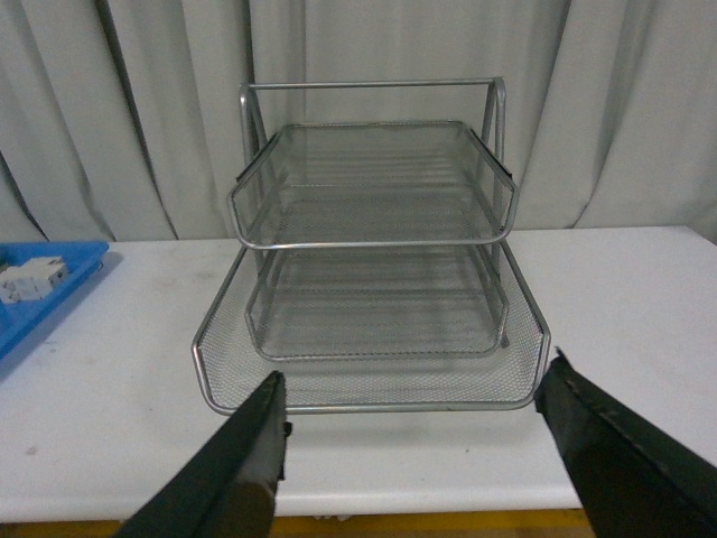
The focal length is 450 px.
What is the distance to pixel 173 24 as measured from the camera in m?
0.559

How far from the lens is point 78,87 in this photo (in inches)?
23.08

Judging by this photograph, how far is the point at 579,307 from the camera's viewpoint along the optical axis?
559 millimetres

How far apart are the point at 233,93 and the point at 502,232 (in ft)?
1.379

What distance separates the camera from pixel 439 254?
0.668m

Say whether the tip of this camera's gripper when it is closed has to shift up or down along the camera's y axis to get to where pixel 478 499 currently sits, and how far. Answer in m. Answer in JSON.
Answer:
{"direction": "down", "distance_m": 0.155}

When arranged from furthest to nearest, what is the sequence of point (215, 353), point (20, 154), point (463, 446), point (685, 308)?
point (20, 154) → point (685, 308) → point (463, 446) → point (215, 353)

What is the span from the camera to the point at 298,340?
0.515m

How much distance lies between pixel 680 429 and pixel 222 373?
404 millimetres

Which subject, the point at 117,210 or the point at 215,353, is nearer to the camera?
the point at 215,353

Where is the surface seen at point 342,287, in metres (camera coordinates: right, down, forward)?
(-0.022, 0.017, 0.602)

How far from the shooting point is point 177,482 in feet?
0.221

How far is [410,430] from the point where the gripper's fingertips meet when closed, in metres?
0.327

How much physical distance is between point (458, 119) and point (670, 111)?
29.5cm

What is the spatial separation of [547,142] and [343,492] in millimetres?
544

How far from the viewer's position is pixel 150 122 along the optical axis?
2.026 feet

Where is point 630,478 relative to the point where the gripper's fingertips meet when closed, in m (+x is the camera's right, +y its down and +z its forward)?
(0.036, 0.010, -0.029)

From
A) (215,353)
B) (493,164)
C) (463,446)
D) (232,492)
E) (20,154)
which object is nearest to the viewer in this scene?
(232,492)

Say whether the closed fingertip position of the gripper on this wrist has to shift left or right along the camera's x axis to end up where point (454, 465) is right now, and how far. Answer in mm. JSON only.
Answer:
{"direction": "right", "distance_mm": 72}

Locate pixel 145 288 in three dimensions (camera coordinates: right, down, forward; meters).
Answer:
(-0.298, 0.020, 0.620)

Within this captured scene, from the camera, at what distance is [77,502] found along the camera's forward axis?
0.356 m

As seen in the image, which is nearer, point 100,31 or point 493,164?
point 493,164

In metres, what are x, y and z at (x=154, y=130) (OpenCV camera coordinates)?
(-0.288, -0.203, 0.624)

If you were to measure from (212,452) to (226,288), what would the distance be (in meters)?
0.332

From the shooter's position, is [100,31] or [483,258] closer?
[483,258]

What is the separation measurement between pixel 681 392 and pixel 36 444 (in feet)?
2.022

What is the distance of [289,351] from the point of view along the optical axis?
0.498 meters
